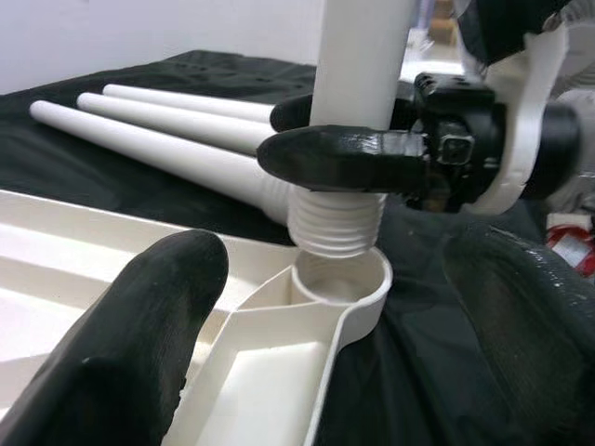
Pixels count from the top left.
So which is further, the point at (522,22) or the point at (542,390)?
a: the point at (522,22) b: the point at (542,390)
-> a
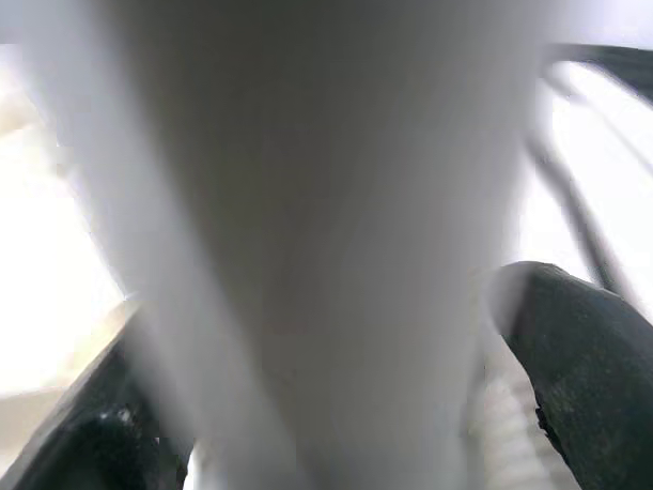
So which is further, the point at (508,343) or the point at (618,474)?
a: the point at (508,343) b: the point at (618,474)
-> a
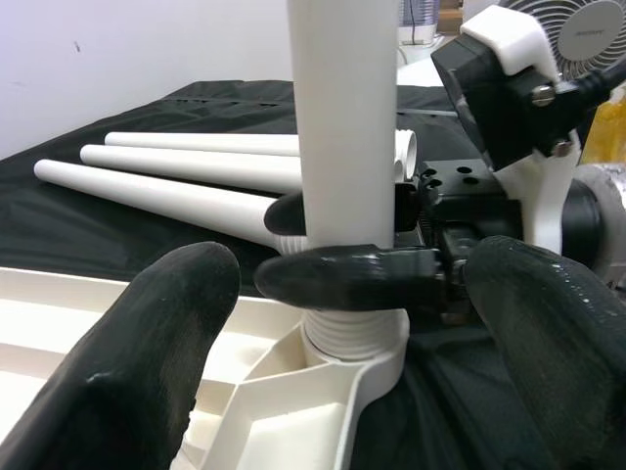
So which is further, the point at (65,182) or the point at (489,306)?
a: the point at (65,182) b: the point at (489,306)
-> a
